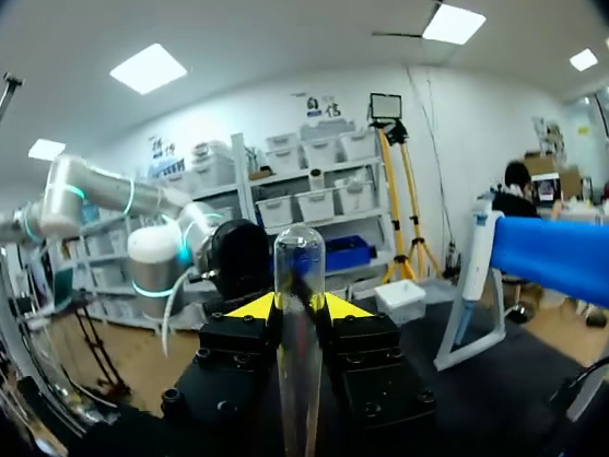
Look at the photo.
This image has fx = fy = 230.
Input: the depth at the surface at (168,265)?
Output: around 0.33 m
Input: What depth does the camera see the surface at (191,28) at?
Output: around 1.16 m
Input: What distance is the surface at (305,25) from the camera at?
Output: around 1.44 m
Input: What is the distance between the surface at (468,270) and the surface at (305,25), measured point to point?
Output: around 2.18 m
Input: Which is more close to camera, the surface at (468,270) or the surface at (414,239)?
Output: the surface at (468,270)
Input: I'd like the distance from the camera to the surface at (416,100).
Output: around 2.17 m
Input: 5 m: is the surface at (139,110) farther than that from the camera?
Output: no
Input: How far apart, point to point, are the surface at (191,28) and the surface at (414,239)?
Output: around 2.64 m
